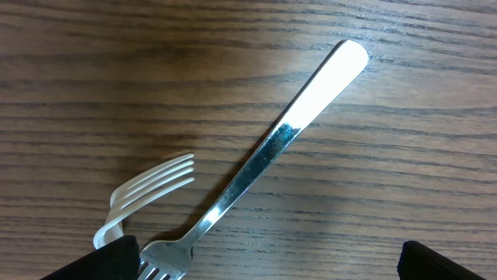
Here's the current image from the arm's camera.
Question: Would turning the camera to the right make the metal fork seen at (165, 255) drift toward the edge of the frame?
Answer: Yes.

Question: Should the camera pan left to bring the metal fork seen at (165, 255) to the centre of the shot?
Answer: Yes.

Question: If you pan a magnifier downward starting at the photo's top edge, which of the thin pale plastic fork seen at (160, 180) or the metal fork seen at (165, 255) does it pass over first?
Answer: The thin pale plastic fork.

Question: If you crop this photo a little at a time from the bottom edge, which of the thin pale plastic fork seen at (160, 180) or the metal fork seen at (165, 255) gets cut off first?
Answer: The metal fork.

